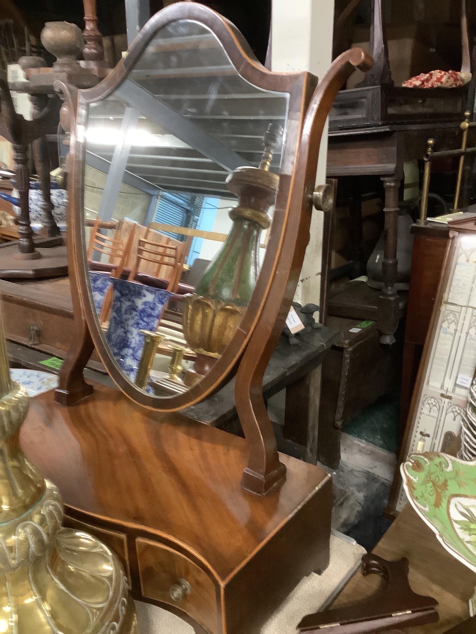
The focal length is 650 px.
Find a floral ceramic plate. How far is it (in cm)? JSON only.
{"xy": [35, 380], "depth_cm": 190.2}
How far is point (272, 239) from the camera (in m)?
1.171
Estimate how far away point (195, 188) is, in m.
1.315
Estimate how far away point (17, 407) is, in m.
1.013
